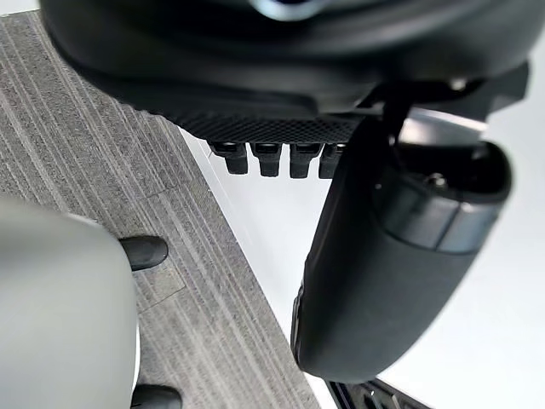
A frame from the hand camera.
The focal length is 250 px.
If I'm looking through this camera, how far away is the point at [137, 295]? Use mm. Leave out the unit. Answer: 541
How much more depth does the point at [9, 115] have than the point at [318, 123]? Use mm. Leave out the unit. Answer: 411
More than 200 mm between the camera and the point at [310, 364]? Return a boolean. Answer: false
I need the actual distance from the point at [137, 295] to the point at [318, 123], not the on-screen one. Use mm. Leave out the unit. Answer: 601
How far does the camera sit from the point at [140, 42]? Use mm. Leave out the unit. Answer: 41
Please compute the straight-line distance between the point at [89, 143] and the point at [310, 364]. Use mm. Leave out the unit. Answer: 643
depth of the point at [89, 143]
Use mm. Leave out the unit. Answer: 529
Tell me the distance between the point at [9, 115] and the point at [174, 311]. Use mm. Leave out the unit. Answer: 503
